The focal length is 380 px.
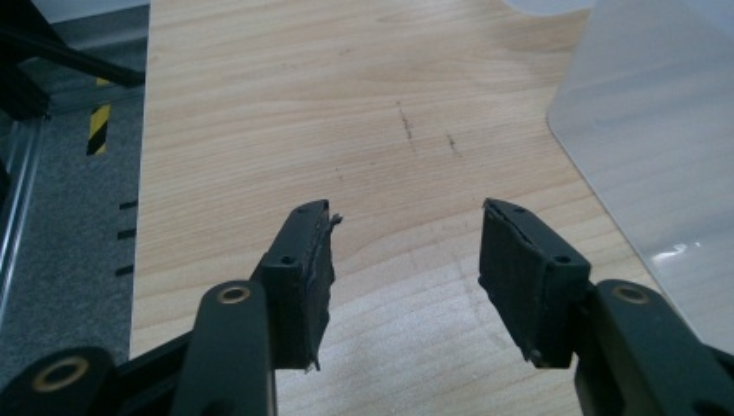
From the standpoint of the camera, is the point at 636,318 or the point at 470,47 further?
the point at 470,47

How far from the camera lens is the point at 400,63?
24.0 centimetres

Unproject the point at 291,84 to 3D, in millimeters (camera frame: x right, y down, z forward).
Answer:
(-48, -77, 236)

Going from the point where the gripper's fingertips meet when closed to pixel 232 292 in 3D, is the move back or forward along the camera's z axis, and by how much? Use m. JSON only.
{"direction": "back", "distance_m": 0.041}

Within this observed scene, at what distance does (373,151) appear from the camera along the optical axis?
0.676ft

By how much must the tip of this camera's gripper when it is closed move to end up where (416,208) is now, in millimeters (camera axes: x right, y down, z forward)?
(14, -1, 75)

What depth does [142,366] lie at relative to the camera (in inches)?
2.44

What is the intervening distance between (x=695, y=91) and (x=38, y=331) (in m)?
1.044

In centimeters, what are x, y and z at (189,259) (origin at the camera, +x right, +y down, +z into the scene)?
(-8.6, 2.5, 18.0)

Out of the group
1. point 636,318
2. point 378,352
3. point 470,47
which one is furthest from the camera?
point 470,47

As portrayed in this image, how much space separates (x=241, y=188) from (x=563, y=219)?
0.535 ft

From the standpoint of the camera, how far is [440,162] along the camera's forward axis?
7.88 inches

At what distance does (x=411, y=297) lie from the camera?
0.541 feet

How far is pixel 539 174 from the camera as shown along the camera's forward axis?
0.634 ft

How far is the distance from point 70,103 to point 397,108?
4.133 ft

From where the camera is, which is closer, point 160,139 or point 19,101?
point 160,139

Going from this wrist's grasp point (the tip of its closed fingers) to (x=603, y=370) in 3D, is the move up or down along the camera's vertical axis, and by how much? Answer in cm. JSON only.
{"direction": "down", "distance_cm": 2.6}

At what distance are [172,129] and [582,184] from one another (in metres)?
0.230

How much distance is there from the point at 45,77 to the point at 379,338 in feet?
4.797

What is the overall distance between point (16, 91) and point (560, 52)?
130.7cm

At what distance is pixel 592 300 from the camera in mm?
69

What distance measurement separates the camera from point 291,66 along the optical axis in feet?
0.800

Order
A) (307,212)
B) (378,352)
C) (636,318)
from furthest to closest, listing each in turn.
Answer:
1. (378,352)
2. (307,212)
3. (636,318)

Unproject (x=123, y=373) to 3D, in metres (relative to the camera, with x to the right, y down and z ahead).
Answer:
(-0.040, 0.027, 0.060)

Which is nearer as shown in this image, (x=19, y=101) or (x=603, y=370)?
(x=603, y=370)

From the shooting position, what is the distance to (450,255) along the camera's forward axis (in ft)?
0.570

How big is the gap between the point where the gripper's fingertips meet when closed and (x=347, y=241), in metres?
0.073
